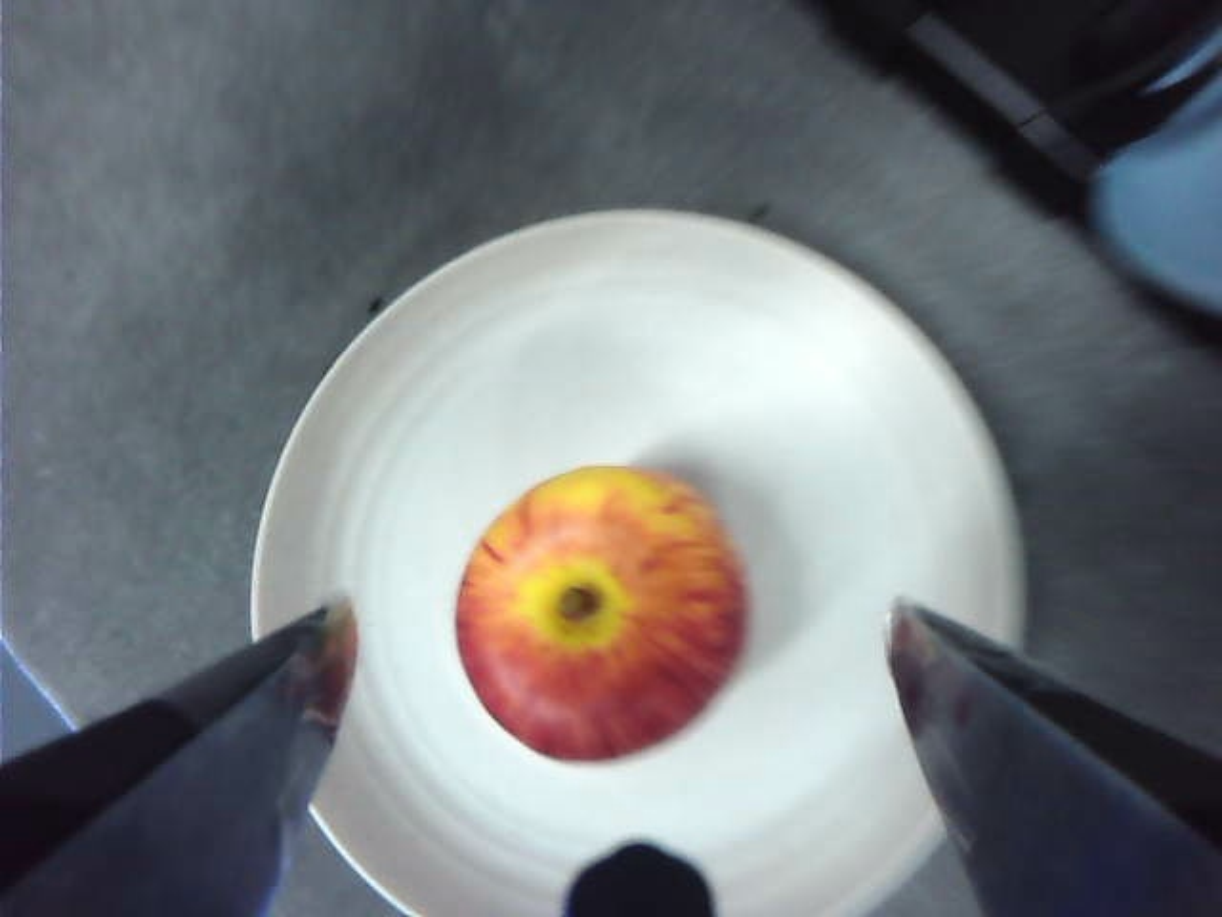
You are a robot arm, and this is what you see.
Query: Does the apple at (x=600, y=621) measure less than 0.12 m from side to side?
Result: yes
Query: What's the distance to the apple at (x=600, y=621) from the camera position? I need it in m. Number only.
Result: 0.181
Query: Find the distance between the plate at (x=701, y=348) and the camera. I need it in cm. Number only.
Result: 24.9
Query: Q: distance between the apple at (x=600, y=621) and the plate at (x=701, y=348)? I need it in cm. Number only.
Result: 9.9
